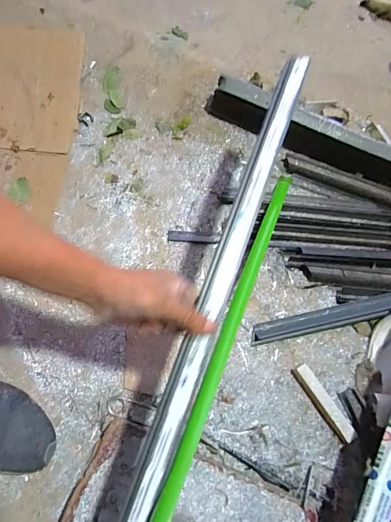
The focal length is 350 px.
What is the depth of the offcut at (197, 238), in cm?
64.1
